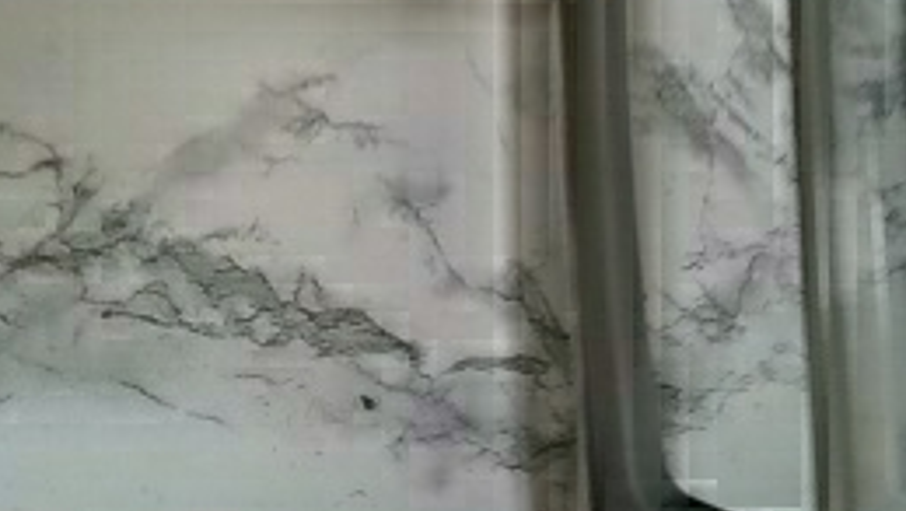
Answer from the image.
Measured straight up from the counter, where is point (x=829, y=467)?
3.2 inches.
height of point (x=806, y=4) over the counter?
3.1 inches.
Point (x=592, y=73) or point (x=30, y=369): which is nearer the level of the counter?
Point (x=30, y=369).
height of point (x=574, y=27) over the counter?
1.1 inches.
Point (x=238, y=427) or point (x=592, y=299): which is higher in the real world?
Point (x=592, y=299).
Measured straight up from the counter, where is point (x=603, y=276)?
1.5 inches.
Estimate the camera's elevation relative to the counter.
9.0 inches.
